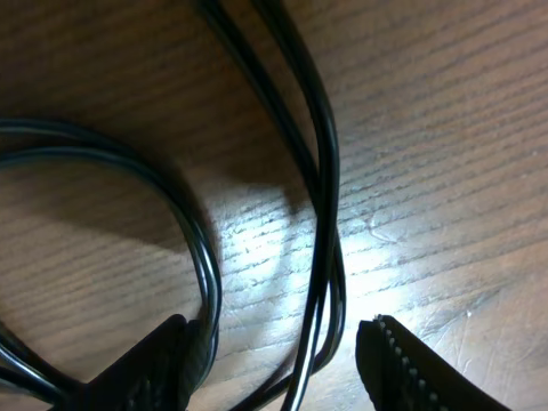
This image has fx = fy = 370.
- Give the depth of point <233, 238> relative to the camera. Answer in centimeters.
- Point <233, 238> sits about 11.4 centimeters away.
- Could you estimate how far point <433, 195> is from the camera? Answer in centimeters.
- Its depth is about 11.3 centimeters.
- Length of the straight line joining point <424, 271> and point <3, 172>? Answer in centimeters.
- That's roughly 13.0 centimeters.
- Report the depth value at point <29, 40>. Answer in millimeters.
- 89 millimeters, roughly.
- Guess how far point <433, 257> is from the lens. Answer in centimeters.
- Estimated at 12.2 centimeters.
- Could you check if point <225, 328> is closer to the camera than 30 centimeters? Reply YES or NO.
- YES
